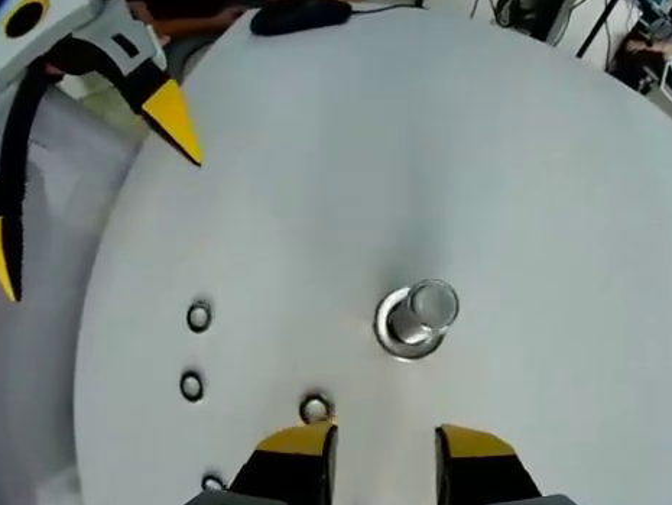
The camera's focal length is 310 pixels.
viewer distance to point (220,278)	17.9 cm.
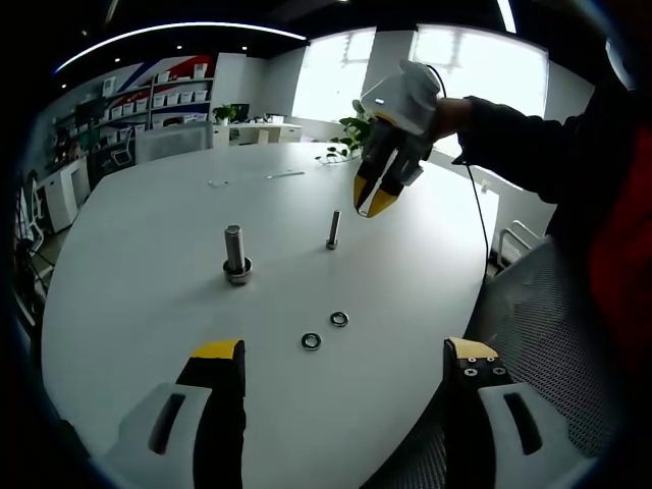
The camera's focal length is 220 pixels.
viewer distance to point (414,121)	17.4 cm.
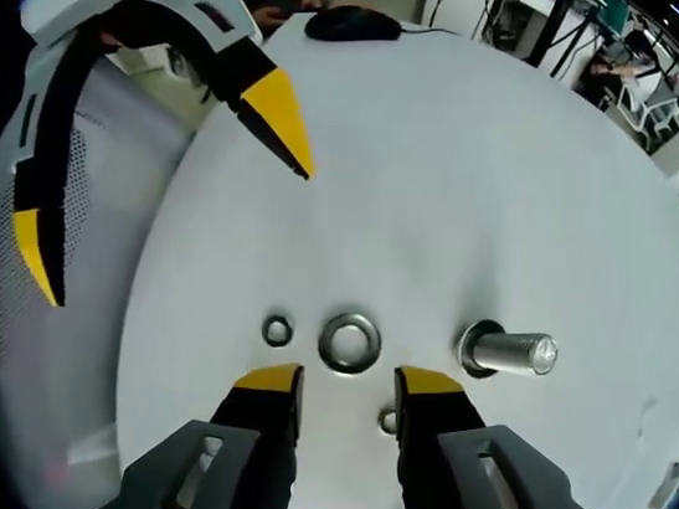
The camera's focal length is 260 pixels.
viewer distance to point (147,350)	14.4 cm.
